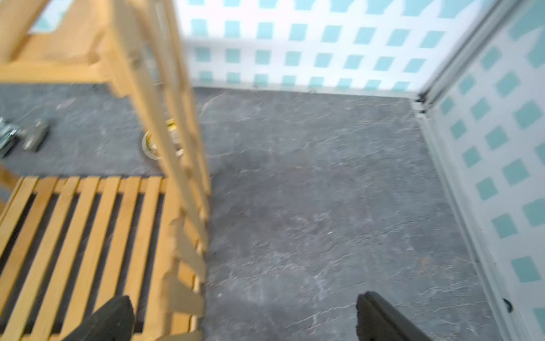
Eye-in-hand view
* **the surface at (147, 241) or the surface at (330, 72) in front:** the surface at (147, 241)
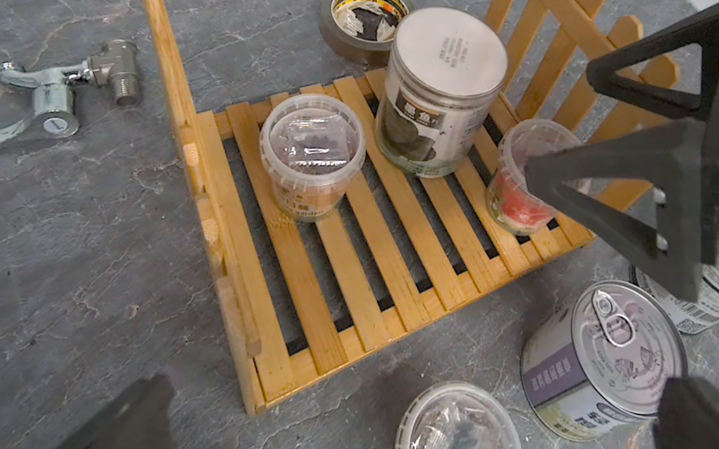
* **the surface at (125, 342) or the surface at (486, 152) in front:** the surface at (125, 342)
